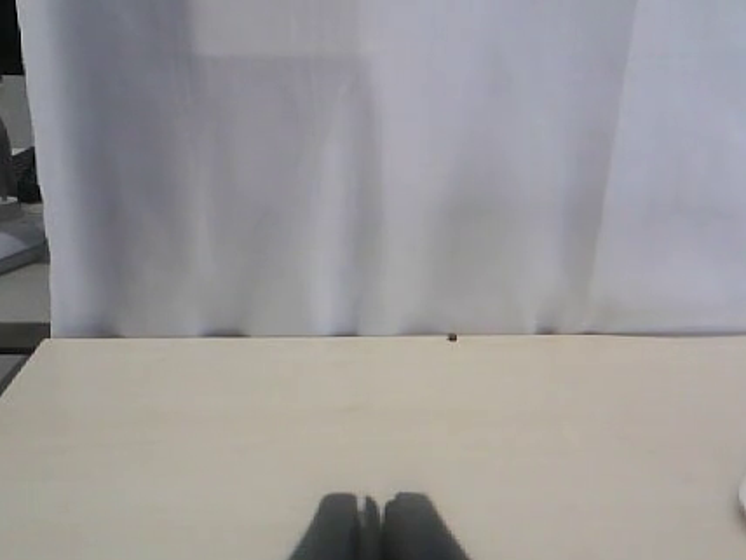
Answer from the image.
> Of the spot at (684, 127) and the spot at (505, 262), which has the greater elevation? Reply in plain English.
The spot at (684, 127) is higher.
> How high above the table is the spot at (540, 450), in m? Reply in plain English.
Its height is 0.000 m.
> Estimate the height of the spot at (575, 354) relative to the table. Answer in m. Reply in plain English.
Its height is 0.000 m.
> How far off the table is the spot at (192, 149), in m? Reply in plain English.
It's 0.148 m up.
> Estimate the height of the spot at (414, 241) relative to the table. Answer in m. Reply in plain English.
Its height is 0.081 m.
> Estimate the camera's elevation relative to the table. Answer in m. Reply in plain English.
It's 0.281 m up.
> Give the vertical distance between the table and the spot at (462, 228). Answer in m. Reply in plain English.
Its height is 0.091 m.
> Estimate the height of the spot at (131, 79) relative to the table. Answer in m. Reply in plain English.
It's 0.194 m up.
